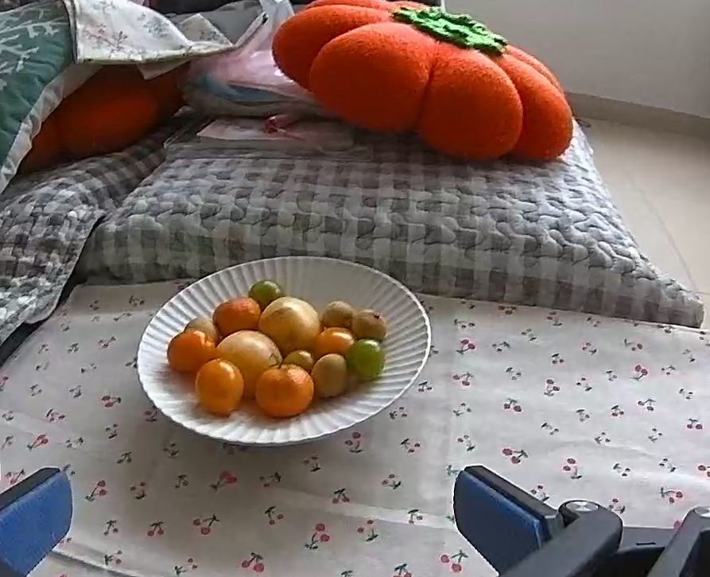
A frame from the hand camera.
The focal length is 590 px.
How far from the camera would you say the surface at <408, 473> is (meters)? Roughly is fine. 0.36 meters
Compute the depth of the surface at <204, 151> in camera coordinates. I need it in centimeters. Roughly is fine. 66 centimeters
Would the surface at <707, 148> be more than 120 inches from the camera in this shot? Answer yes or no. no
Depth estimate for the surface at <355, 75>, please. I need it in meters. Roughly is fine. 0.57 meters
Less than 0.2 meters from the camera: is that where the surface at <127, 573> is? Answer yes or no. no
